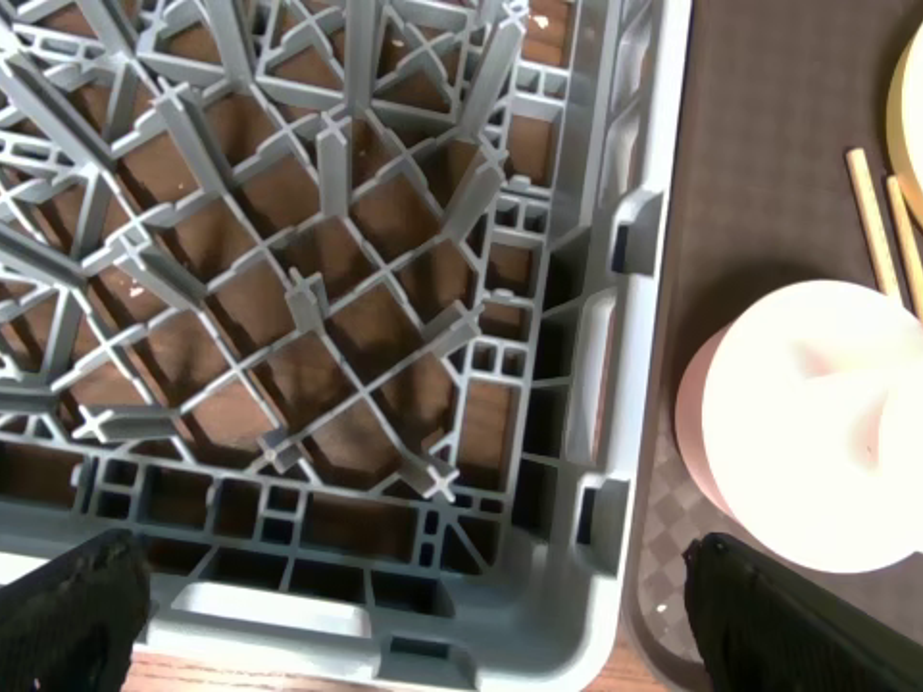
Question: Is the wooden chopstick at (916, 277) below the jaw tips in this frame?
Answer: No.

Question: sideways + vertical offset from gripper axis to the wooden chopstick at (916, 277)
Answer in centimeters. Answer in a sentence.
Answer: In the tool frame, pointing the fingers straight at the wooden chopstick at (916, 277) calls for a shift of 25.6 centimeters right and 3.4 centimeters down.

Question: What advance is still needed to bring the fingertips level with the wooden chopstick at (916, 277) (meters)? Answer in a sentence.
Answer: The along-axis distance from the fingertips to the wooden chopstick at (916, 277) works out to 0.226 meters.

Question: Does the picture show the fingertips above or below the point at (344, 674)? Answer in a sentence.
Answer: In the picture, the fingertips are above the point at (344, 674).

